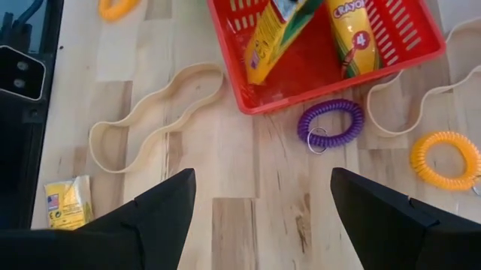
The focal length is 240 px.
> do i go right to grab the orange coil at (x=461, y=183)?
yes
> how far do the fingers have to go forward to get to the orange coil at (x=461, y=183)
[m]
About 0.076 m, forward only.
